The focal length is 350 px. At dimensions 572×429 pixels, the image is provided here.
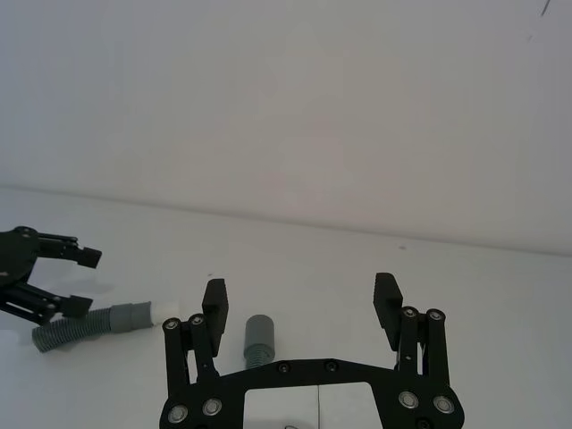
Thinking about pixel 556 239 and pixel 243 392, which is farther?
pixel 556 239

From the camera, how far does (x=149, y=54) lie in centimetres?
47.2

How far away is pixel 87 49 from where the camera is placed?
0.48 metres

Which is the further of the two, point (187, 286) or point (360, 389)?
point (187, 286)

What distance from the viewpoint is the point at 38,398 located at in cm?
28.3

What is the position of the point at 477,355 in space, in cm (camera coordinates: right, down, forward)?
(19.4, 14.4, 35.5)

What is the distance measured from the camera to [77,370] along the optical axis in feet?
1.02

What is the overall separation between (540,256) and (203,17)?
0.57 m

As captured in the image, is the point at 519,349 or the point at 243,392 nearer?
the point at 243,392

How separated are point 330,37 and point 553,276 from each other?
435 mm

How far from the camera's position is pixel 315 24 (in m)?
0.42

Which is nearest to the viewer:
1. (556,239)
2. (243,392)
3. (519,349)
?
(243,392)

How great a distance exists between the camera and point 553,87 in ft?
1.36

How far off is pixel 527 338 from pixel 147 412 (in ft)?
1.28

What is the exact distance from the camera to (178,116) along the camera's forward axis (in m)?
0.51

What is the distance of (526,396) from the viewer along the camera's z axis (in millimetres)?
319

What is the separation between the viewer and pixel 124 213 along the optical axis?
55.5cm

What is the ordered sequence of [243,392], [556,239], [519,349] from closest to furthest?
1. [243,392]
2. [519,349]
3. [556,239]

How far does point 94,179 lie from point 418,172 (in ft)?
1.72

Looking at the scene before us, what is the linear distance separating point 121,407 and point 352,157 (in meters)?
0.39

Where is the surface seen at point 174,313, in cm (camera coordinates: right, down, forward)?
(-11.9, 10.4, 36.9)

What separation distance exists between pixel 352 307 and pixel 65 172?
20.64 inches

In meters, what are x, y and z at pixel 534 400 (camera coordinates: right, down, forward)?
(0.225, 0.170, 0.316)
